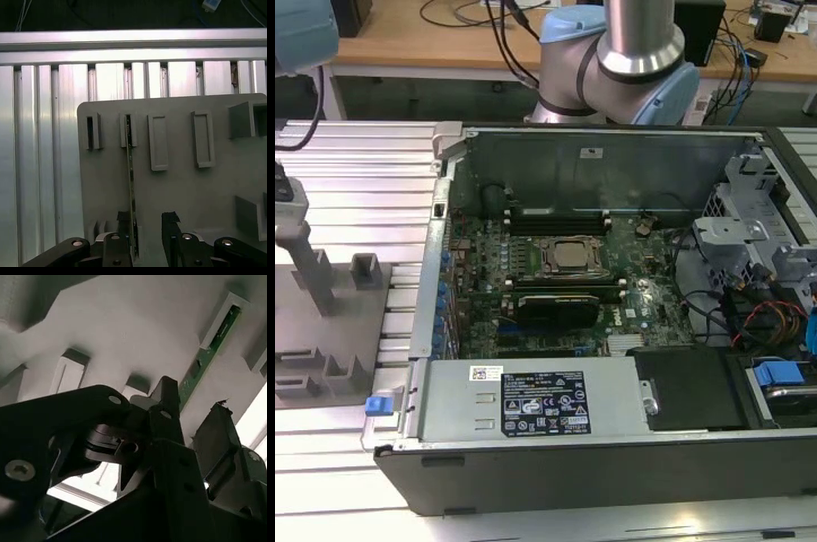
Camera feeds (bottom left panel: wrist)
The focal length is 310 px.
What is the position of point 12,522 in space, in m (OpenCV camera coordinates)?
(-0.025, 0.024, 0.067)

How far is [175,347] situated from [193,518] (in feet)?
0.52

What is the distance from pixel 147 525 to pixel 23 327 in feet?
0.18

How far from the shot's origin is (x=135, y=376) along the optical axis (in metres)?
0.23

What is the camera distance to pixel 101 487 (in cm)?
29.6

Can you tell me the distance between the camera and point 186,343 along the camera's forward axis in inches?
8.26

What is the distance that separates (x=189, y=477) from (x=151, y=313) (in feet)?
0.48

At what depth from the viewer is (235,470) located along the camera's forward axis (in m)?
0.11

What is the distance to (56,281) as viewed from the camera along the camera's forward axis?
81 millimetres

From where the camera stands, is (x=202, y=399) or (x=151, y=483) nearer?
(x=151, y=483)

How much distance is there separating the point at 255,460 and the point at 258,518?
0.116 ft

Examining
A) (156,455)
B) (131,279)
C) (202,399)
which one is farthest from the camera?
(202,399)

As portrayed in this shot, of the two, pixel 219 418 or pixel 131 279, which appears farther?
pixel 131 279

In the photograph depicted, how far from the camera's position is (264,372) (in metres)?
0.19

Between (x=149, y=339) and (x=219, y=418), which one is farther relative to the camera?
(x=149, y=339)

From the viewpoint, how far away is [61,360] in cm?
21.8

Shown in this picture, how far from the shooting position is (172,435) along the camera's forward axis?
10.5cm

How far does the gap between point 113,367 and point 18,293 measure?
154 millimetres

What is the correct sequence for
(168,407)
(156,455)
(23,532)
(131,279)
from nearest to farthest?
(23,532), (156,455), (168,407), (131,279)

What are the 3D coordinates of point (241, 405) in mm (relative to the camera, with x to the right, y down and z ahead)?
(81, -2, 226)

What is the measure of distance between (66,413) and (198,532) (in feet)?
0.17

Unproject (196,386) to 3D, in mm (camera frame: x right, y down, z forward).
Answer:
(41, -14, 200)

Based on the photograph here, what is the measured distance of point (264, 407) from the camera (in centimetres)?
23.1
